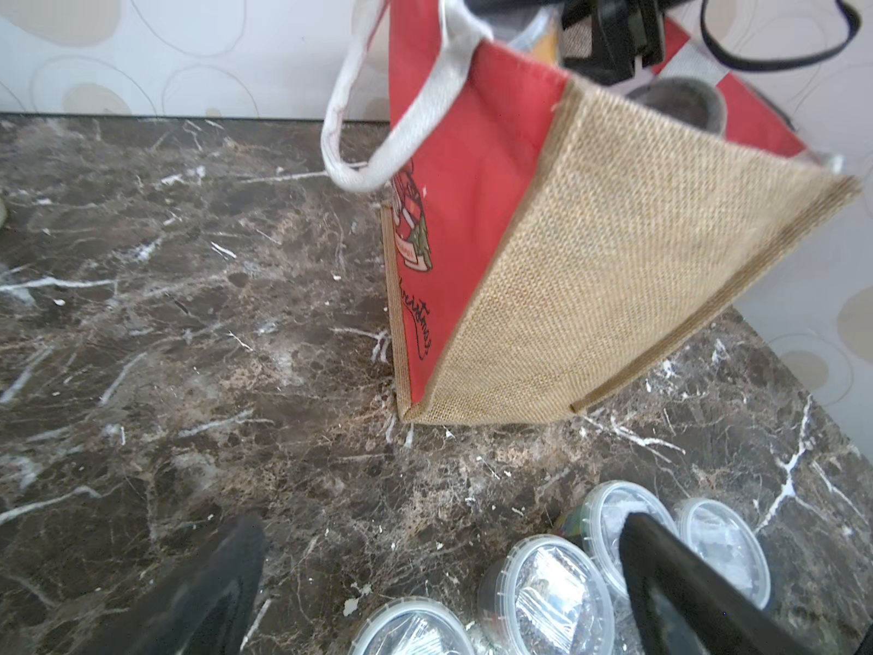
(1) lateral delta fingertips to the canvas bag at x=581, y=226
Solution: Estimate: 6.4 centimetres right.
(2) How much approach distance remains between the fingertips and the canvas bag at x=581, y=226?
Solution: 10.6 centimetres or so.
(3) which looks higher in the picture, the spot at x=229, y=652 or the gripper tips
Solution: In the picture, the gripper tips appear higher than the spot at x=229, y=652.
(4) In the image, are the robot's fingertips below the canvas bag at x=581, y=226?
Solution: Yes.
